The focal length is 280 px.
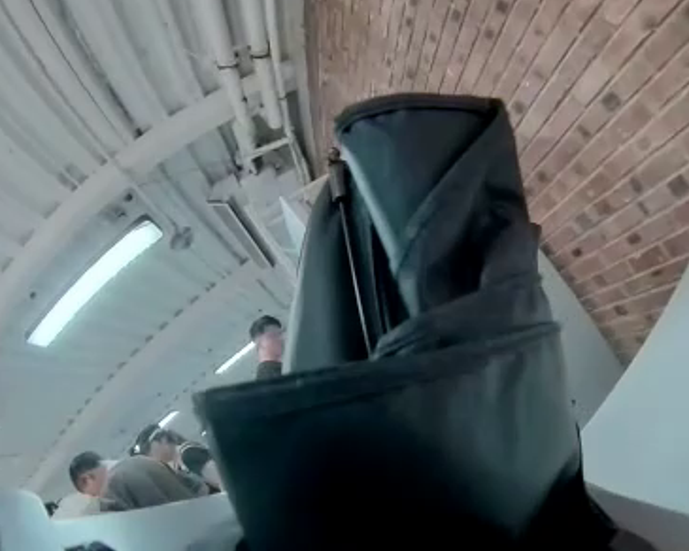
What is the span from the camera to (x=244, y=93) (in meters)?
1.470

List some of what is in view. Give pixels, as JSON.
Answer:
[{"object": "umbrella", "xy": [418, 359]}]

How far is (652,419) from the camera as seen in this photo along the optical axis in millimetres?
188

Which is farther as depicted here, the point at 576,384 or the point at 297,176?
the point at 297,176

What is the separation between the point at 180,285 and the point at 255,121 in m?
1.924

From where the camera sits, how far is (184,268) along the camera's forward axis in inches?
110.31

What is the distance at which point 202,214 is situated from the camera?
2.468 m

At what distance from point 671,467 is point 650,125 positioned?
0.644m

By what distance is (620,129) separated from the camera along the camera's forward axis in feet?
1.398

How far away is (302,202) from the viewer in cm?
79.4

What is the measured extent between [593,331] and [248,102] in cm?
195.6

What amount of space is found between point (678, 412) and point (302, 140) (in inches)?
94.15

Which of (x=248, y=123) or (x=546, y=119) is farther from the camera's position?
(x=248, y=123)

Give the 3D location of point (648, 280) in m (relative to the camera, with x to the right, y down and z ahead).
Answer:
(0.776, -0.032, 0.486)

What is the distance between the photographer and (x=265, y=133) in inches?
72.48

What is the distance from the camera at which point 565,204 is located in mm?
655

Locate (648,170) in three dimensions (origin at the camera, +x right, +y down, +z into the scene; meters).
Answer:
(0.628, -0.276, 0.401)

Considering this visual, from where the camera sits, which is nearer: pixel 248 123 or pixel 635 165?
pixel 635 165
